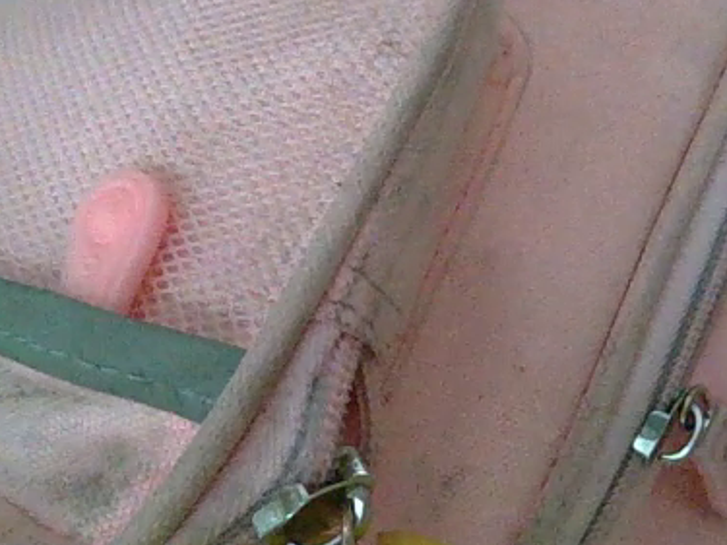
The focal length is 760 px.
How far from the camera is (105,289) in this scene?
9.7cm

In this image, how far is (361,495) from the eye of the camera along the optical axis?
8.3 cm

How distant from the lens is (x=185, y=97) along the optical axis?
0.110 metres

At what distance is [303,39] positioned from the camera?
10.8 cm

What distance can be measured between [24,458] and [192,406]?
2.4cm

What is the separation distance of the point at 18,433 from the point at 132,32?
6.5 centimetres

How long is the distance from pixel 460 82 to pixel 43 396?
0.068 meters

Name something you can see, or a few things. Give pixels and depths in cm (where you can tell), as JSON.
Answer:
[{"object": "mesh-fronted pocket", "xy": [115, 74]}, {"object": "zip slider", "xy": [318, 511], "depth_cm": 8.3}]

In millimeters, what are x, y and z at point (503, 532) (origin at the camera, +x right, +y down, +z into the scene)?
(21, 40, 116)

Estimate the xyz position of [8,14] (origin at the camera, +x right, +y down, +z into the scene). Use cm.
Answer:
(-6.5, -4.7, 13.8)

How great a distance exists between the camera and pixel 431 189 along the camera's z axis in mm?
103

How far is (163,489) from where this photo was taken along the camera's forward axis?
7.9 cm

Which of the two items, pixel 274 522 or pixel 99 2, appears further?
pixel 99 2

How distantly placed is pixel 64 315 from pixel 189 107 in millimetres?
35

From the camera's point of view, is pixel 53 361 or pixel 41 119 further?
pixel 41 119

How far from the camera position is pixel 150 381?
0.285 feet

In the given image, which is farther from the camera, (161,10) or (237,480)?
(161,10)

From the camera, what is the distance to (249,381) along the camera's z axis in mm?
82
